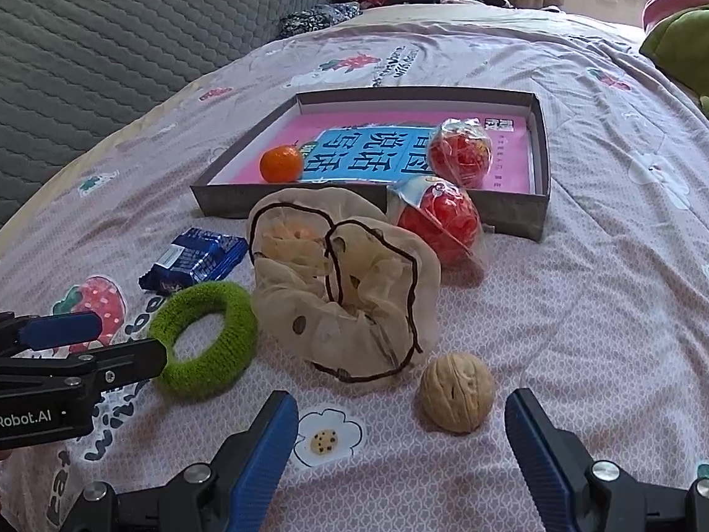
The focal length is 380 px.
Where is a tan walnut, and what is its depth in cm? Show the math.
Pixel: (457, 392)
Endpoints: (446, 431), (467, 353)
Apparent size = √((467 − 446)² + (431 − 353)²) = 81 px
True size ≈ 3.5 cm
Depth = focal length × true size ÷ apparent size = 380 × 3.5 ÷ 81 = 16.4 cm
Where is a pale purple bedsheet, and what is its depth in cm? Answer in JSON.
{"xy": [624, 297], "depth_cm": 20.3}
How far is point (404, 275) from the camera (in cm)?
17.5
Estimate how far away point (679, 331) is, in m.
0.182
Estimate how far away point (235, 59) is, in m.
0.938
